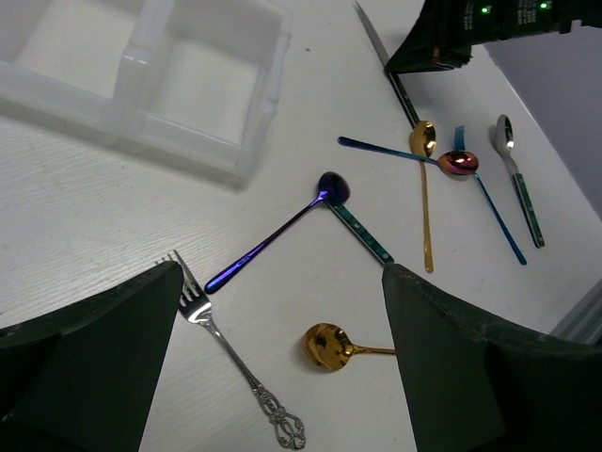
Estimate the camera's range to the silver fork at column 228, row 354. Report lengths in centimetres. ~32.1 centimetres
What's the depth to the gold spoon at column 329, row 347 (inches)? ~13.1 inches
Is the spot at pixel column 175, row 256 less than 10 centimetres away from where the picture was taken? no
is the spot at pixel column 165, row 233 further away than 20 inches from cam no
